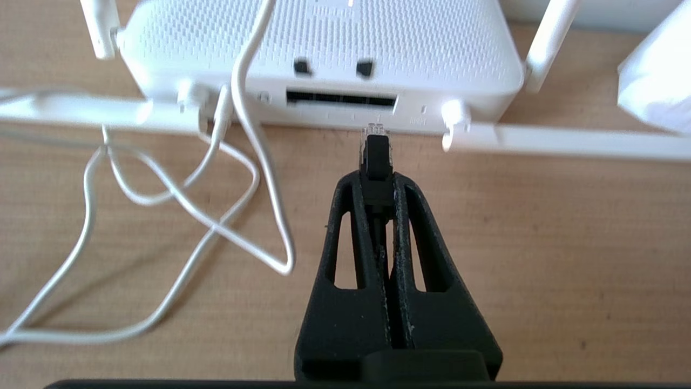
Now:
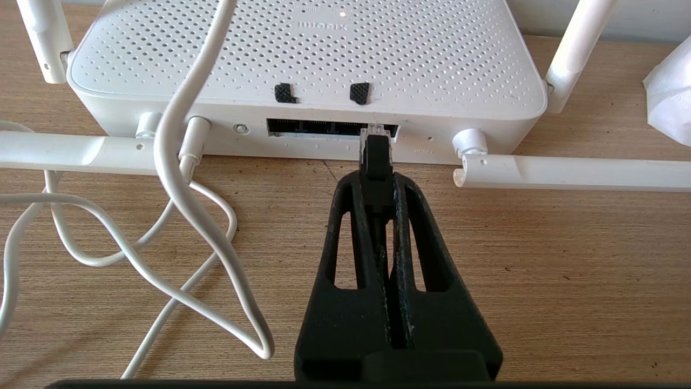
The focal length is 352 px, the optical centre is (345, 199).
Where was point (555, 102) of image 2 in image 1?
[534, 82]
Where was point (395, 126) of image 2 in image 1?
[393, 100]
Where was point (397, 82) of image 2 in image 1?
[396, 62]
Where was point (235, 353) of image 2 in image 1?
[260, 277]
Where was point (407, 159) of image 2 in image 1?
[404, 127]
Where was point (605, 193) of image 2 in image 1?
[574, 161]
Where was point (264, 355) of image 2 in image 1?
[286, 270]
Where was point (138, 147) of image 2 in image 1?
[181, 111]
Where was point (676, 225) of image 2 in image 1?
[632, 189]
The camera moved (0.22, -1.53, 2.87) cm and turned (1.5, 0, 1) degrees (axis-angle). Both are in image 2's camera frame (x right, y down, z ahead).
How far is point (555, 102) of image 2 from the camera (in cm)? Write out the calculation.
Match in image 1: (534, 82)
Lens distortion: small
Without the rotation = (534, 82) rotated by (-1.5, 0, -1) degrees = (530, 89)
Disparity in x = 530 - 555 = -25 px
Pixels from centre = 530 - 345 = 185 px
Depth = (focal length * move right - pixels from centre * move ahead) / disparity = (352 * 0.22 - 185 * 2.87) / (-25) = (77.44 - 530.95) / (-25) = -453.51 / (-25) = 18.1 cm
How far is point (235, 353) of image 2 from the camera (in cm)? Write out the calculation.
Match in image 1: (260, 277)
Lens distortion: small
Without the rotation = (260, 277) rotated by (-1.5, 0, -1) degrees = (261, 288)
Disparity in y = 288 - 353 = -65 px
Pixels from centre = 288 - 199 = 89 px
Depth = (focal length * move down - pixels from centre * move ahead) / disparity = (352 * (-1.53) - 89 * 2.87) / (-65) = (-538.56 - 255.43) / (-65) = -793.99 / (-65) = 12.2 cm
